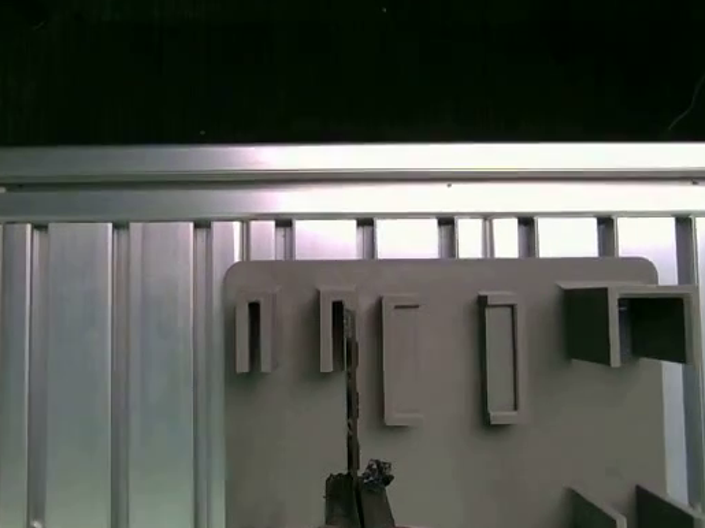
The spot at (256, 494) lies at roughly 10 inches from the camera.
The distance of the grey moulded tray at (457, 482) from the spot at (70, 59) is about 44 inches.
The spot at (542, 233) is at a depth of 11 inches.
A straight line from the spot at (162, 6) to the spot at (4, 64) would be 13 inches long.
